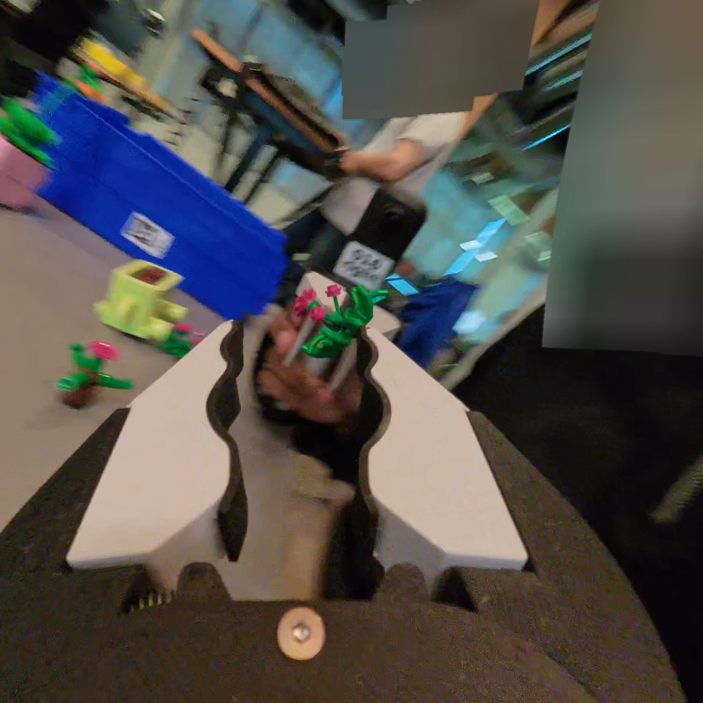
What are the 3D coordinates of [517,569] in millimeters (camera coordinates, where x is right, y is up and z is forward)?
(25, -34, 64)

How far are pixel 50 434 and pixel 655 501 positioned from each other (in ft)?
0.99

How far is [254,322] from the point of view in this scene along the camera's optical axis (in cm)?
52.7

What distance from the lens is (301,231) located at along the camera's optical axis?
1.97 m

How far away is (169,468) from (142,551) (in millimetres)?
17

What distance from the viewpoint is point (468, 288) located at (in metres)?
1.68

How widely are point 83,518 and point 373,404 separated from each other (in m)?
0.07

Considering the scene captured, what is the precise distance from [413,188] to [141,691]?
2.03m

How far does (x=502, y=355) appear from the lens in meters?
0.35

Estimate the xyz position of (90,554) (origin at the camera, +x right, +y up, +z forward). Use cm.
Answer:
(-4.1, -3.2, 5.7)

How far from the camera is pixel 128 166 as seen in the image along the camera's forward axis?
1.239ft

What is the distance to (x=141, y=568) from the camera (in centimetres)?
5.7

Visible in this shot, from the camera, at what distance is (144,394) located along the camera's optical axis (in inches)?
3.57

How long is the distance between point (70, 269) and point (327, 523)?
289 millimetres

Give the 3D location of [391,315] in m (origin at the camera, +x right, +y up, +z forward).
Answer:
(0.023, 0.022, 0.258)

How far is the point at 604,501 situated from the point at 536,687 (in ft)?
0.74

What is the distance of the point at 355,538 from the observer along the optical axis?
10.53 inches

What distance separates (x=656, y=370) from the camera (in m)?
0.26
